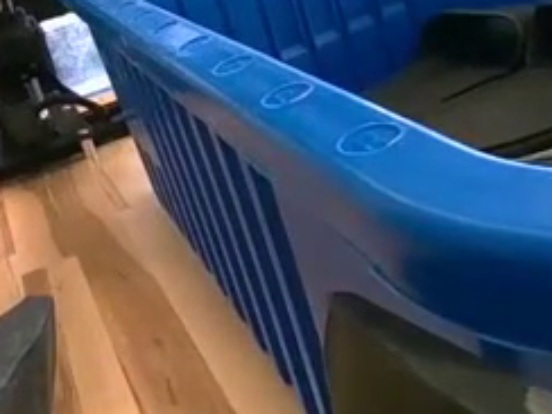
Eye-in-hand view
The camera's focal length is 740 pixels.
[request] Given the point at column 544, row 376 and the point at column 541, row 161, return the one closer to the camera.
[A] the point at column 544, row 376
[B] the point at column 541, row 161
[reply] A
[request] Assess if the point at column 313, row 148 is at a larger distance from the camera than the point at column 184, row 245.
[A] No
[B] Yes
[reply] A
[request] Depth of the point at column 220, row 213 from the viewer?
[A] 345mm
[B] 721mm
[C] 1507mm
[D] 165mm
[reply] A
